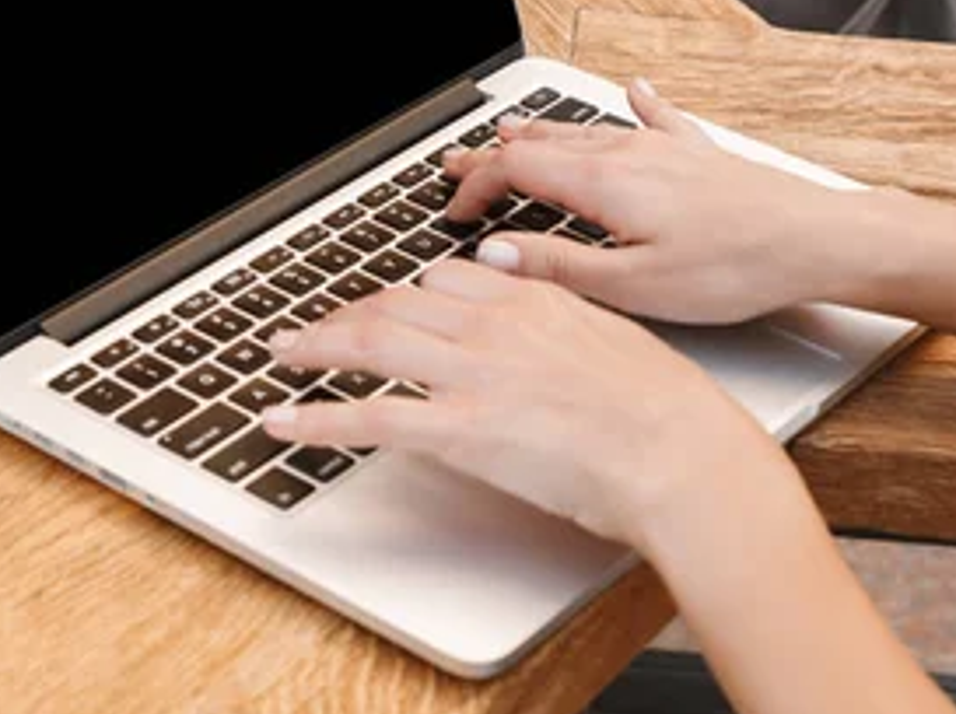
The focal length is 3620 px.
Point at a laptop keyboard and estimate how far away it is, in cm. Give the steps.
Pixel: (278, 292)
Endpoints: (131, 432), (621, 117)
Apparent size = √((621 − 131)² + (432 − 117)²) = 583 px
True size ≈ 19.4 cm
Distance from the camera = focal length × true size / apparent size = 3620 × 19.4 / 583 = 120.5 cm
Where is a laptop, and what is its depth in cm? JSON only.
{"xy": [215, 75], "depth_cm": 125.5}
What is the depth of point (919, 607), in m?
2.079
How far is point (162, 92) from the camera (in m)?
1.235
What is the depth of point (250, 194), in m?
1.264
